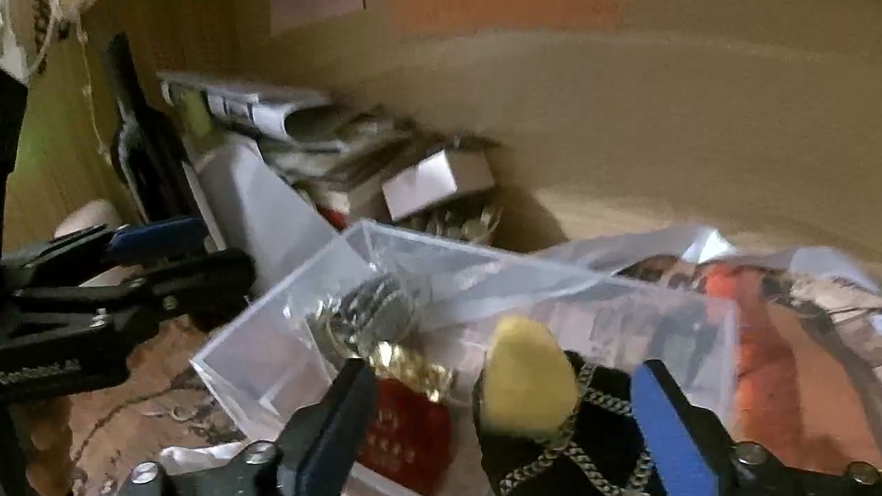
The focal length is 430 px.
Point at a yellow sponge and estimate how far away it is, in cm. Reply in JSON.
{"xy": [531, 390], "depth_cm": 18.2}
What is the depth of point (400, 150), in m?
0.367
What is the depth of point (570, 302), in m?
0.321
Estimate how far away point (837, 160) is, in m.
0.247
